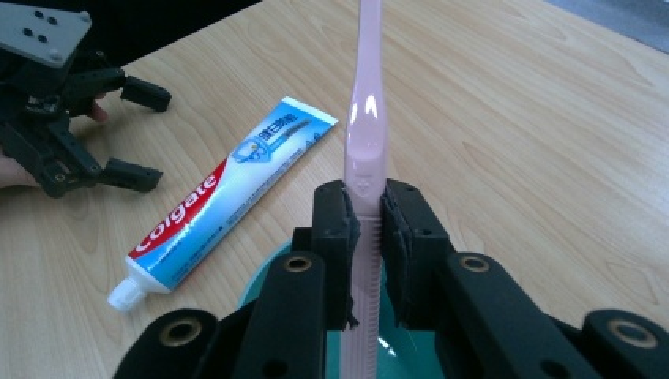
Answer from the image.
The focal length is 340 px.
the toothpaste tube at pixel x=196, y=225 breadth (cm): 3.7
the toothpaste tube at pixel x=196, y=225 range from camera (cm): 23.3
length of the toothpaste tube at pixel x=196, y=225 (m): 0.210
